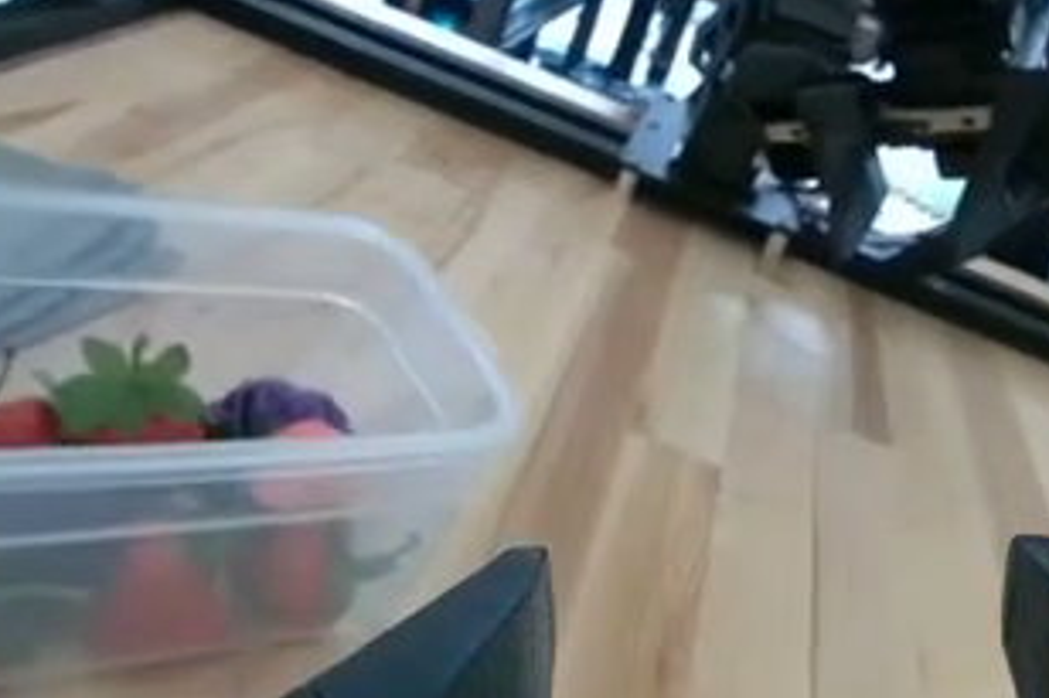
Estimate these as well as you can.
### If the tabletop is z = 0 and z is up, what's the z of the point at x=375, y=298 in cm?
6.6 cm

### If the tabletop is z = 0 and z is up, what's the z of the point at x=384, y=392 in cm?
4.7 cm

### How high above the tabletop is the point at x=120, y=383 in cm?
5.2 cm

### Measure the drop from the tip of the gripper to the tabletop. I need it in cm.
18.1 cm

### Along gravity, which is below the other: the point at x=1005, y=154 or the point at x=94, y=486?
the point at x=94, y=486

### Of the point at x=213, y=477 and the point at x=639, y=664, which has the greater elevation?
the point at x=213, y=477

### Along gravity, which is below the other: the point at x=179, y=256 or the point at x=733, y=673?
the point at x=733, y=673

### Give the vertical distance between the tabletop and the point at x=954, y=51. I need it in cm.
18.9 cm

